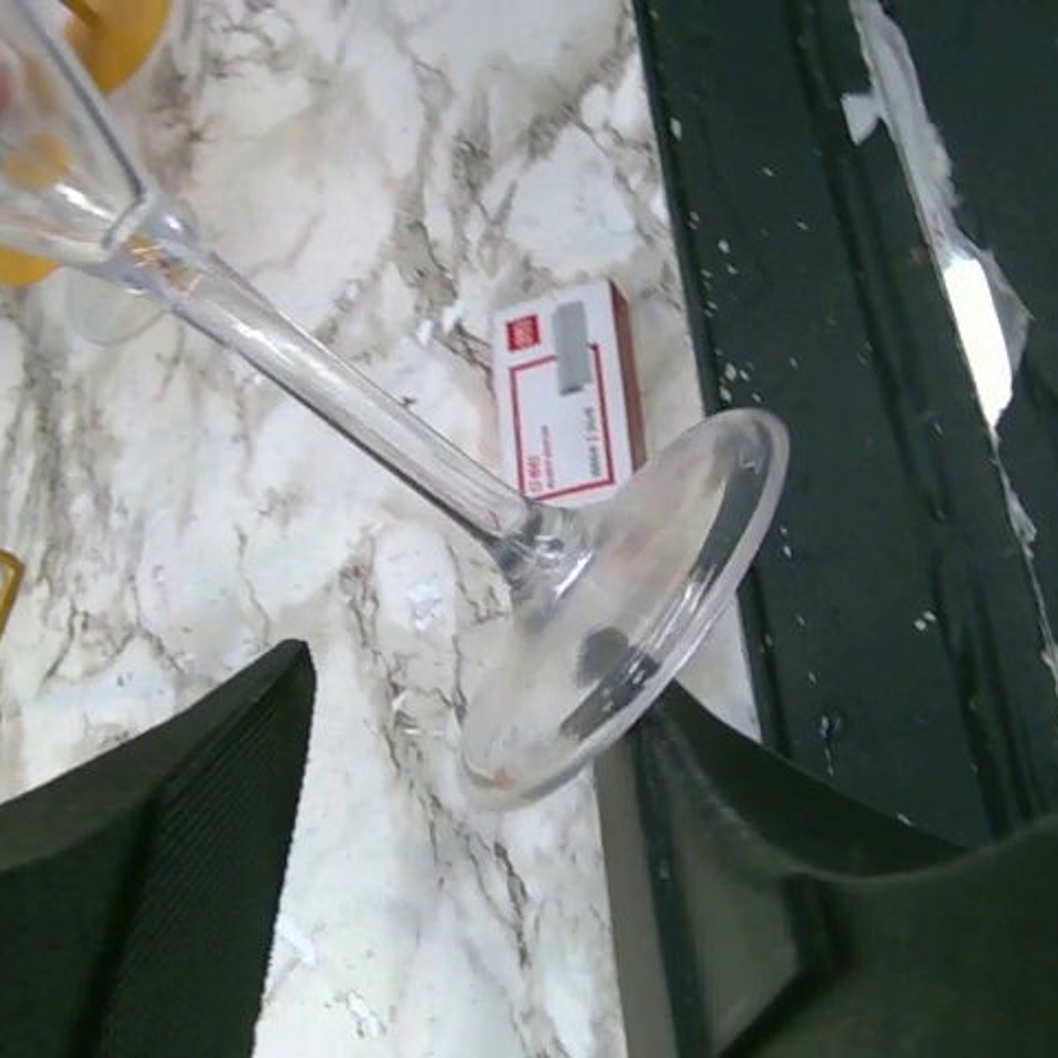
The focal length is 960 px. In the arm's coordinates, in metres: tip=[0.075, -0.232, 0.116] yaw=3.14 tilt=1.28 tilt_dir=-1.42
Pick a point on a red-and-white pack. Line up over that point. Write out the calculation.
Red-and-white pack: pixel (567, 397)
Spot straight below the gripper: (654, 753)
Gap right in the picture ≈ -0.013 m
Gap up in the picture ≈ 0.094 m
Picture right, in the arm's axes = (cos(yaw), sin(yaw)) = (cos(3.14), sin(3.14)) = (-1.000, 0.002)
Picture up, in the arm's axes = (-sin(yaw), cos(yaw)) = (-0.002, -1.000)
Move = gap right * picture right + gap up * picture up = -0.013 * (-1.000, 0.002) + 0.094 * (-0.002, -1.000) = (0.013, -0.094) m
Goal = tip + move = (0.075, -0.232) + (0.013, -0.094) = (0.088, -0.326) m
Distance to move = sqrt(0.013^2 + (-0.094)^2) = 0.095 m
Already lined up (within 0.02 m)? 0.095 >= 0.02, so no
